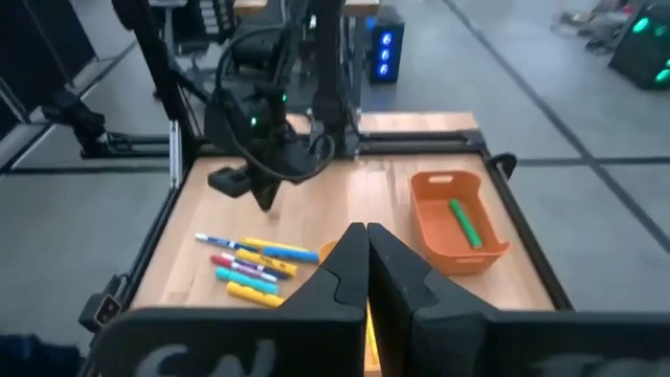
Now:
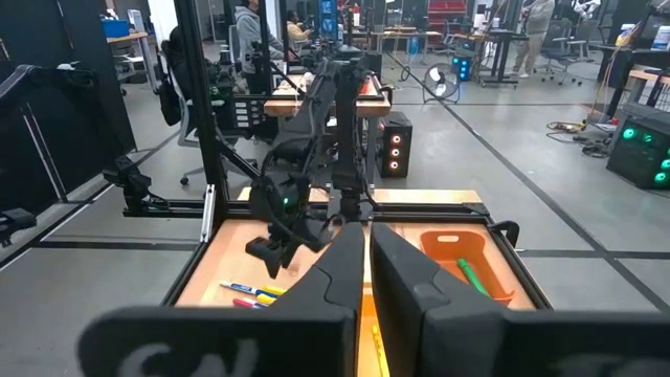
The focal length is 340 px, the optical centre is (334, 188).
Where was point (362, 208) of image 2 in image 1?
[348, 142]
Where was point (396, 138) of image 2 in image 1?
[386, 39]
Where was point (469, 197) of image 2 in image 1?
[465, 122]
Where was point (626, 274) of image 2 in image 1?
[610, 183]
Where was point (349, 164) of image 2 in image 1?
[332, 93]
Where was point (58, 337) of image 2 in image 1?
[53, 266]
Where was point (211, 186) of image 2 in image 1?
[175, 122]
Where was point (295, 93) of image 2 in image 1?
out of view
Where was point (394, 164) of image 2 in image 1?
[383, 69]
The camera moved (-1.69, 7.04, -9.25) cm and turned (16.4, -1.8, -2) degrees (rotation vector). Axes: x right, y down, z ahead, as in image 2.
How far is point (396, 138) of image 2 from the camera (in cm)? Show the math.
Match in image 1: (386, 39)
Lens distortion: small
With the camera's turn undone = (386, 39) rotated by (-16.4, 1.8, 2) degrees = (396, 146)
Parallax in y = 146 − 138 = 8 px, too small to triangulate
Depth ≈ 286.5 cm
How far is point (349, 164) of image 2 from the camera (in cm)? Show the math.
Match in image 1: (332, 93)
Lens distortion: small
With the camera's turn undone = (332, 93) rotated by (-16.4, 1.8, 2) degrees = (344, 193)
Parallax in y = 193 − 164 = 29 px
Pixels from centre = 193 − 188 = 5 px
Depth = (focal length × move down − pixels from centre × move ahead) ÷ parallax = (340 × 7.04 − 5 × (-9.25)) ÷ 29 = (2393.6 − (-46.25)) ÷ 29 = 2439.85 ÷ 29 = 84.1 cm
